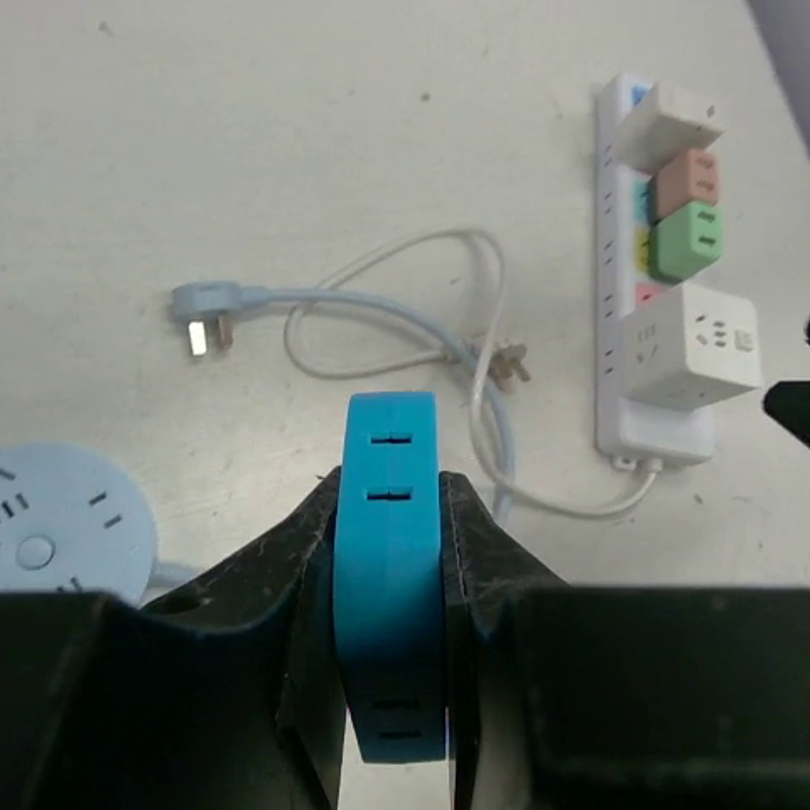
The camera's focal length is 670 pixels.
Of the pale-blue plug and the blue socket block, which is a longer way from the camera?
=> the pale-blue plug
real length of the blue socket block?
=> approximately 7 centimetres
